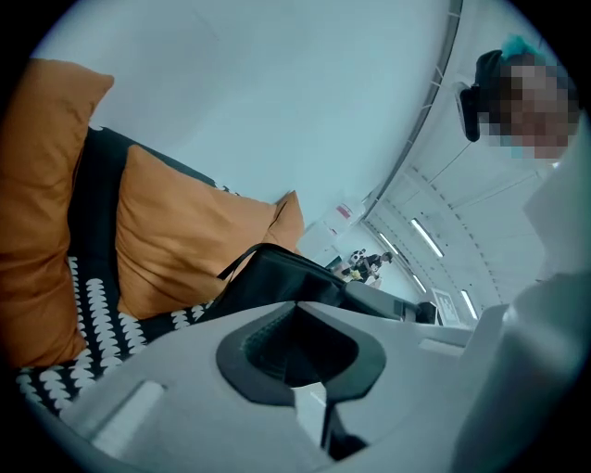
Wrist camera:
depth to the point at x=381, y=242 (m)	5.20
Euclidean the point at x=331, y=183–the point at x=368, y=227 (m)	5.19
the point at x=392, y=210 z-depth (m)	3.71
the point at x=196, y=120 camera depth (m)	0.25
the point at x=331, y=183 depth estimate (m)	1.08
